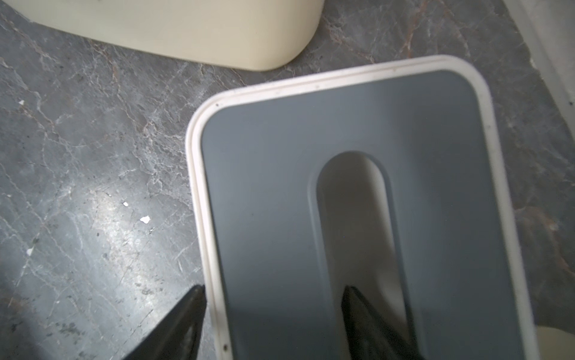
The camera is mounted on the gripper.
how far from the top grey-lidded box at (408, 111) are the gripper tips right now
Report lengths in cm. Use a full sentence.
The distance from the fingertips to the top grey-lidded box at (408, 111) is 9.3cm.
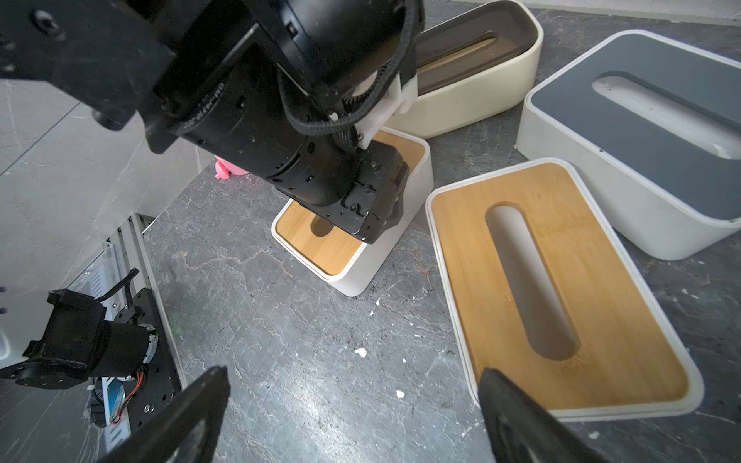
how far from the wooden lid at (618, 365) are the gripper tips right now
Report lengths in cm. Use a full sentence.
The distance from the fingertips to the wooden lid at (618, 365) is 17.7cm.
